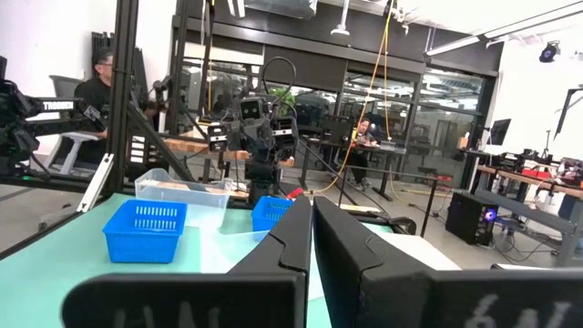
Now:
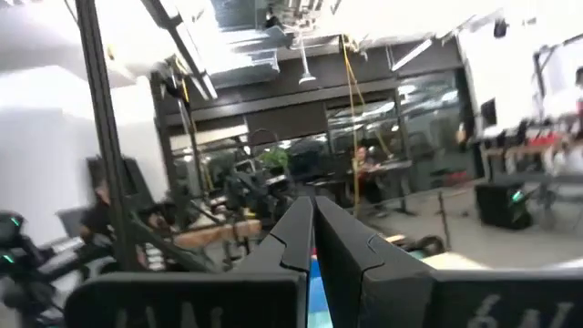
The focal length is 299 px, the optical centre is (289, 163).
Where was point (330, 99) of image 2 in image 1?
[354, 62]
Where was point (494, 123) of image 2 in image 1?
[499, 142]
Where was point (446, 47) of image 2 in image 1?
[489, 51]
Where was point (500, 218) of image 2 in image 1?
[463, 229]
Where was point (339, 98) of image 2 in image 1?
[363, 64]
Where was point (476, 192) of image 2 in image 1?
[452, 200]
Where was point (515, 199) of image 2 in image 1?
[486, 217]
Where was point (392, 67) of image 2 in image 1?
[427, 51]
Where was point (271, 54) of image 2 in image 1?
out of view
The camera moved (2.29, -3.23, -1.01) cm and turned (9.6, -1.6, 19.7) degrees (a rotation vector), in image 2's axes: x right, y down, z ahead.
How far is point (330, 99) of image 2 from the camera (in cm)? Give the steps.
Same point in image 1: (354, 62)
Lens distortion: small
Corrected for the turn = (354, 62) rotated by (-9.6, 1.6, -19.7) degrees = (331, 98)
Disparity in x = 331 - 330 = 1 px, too small to triangulate
Estimated depth ≈ 444.1 cm
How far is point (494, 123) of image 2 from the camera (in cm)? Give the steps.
Same point in image 1: (499, 142)
Lens distortion: small
Corrected for the turn = (499, 142) rotated by (-9.6, 1.6, -19.7) degrees = (497, 120)
Disparity in x = 497 - 494 = 3 px, too small to triangulate
Estimated depth ≈ 353.5 cm
